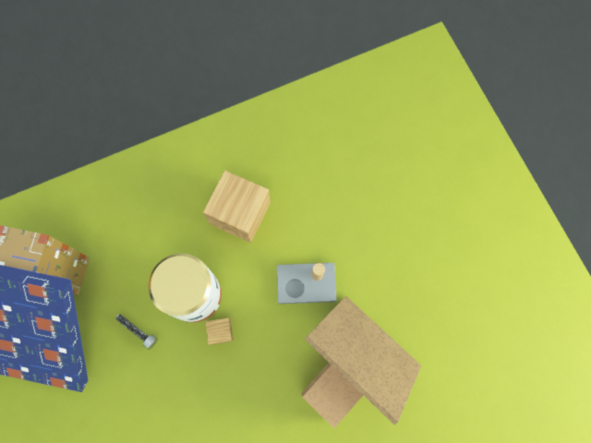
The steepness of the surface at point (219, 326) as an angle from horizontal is 0 degrees.
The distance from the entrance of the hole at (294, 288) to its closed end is 0.9 centimeters.
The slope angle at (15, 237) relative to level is 0 degrees.
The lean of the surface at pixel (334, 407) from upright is 90 degrees.
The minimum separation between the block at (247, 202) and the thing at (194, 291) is 6.0 centimeters.
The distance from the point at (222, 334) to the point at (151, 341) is 9.3 centimeters.
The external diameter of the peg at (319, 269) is 1.5 centimeters.
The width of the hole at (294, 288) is 2.6 centimeters.
